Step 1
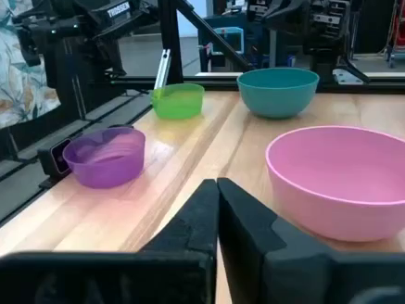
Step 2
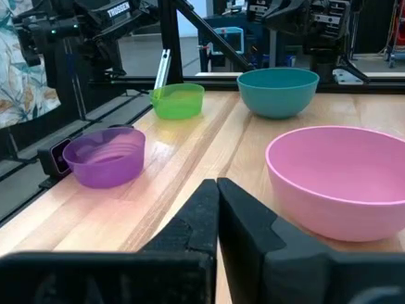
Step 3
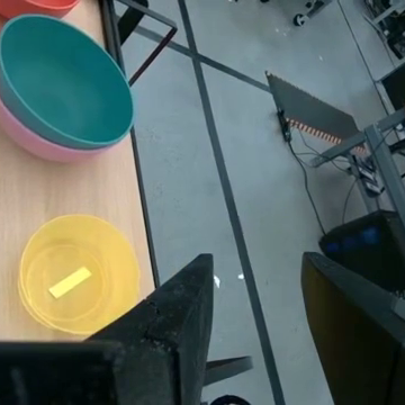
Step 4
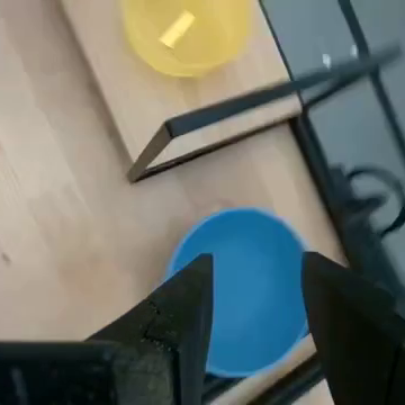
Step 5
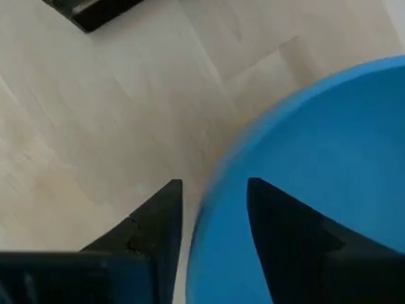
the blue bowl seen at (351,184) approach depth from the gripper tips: 3.5 centimetres
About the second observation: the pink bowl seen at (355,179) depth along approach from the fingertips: 20.7 centimetres
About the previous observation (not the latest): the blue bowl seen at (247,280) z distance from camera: 37.6 centimetres
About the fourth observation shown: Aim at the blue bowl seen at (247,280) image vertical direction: Down
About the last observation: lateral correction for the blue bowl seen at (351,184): Right
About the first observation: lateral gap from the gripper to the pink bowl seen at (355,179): 18.4 centimetres to the right
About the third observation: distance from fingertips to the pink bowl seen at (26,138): 33.2 centimetres
